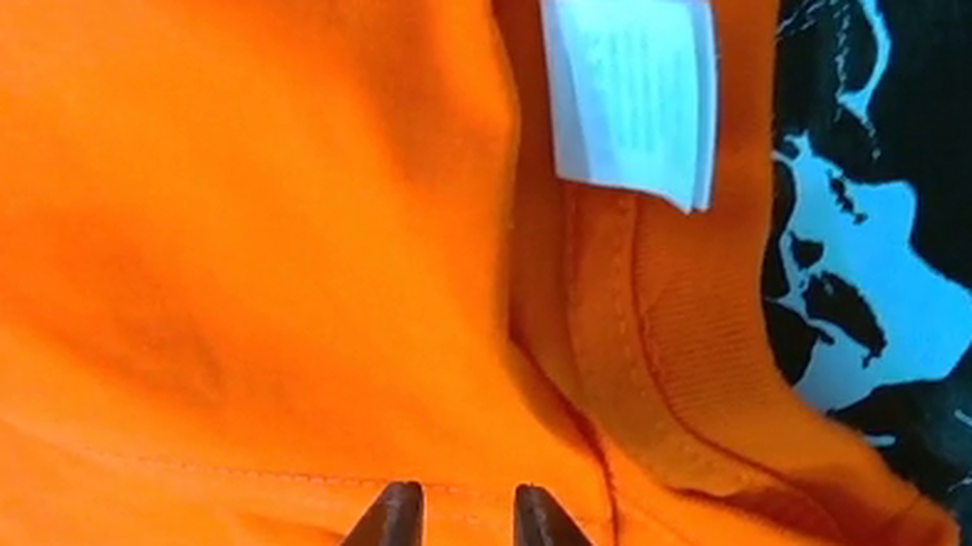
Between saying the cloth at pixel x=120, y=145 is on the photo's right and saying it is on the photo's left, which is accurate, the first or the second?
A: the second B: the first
A: the second
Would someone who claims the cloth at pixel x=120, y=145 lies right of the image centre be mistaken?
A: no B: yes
B: yes
